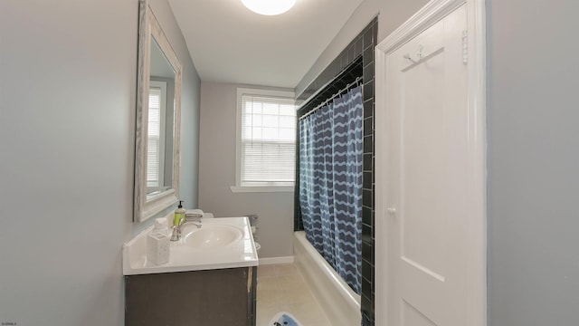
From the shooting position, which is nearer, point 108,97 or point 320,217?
point 108,97

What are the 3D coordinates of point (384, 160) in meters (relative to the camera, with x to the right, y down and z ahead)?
(0.53, -0.01, 1.38)

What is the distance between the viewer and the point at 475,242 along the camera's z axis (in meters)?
0.85

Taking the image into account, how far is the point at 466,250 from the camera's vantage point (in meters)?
0.89

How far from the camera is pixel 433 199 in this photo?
3.49ft

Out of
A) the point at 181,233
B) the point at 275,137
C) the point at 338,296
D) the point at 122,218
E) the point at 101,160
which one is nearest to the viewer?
the point at 101,160

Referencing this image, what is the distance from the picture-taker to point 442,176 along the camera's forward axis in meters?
1.01

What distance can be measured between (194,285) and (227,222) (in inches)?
34.0

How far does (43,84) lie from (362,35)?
1644 mm

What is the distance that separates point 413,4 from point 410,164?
2.47 ft

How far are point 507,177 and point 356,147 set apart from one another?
111 centimetres

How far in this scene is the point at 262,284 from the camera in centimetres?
278

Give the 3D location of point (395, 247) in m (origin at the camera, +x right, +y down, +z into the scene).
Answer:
(0.55, 0.44, 1.29)

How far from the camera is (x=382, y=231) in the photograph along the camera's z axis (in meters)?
1.40

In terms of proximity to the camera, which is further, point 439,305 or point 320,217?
point 320,217

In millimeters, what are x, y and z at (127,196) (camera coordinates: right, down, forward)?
(-714, 149, 1092)

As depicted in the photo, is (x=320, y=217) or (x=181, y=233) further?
(x=320, y=217)

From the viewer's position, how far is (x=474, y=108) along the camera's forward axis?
2.80 feet

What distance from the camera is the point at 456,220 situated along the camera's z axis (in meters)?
0.94

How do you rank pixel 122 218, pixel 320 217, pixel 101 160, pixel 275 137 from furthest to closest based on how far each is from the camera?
1. pixel 275 137
2. pixel 320 217
3. pixel 122 218
4. pixel 101 160

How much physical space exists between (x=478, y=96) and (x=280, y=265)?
3045 millimetres

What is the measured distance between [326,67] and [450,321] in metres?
2.05

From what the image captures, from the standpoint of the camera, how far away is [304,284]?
279 centimetres
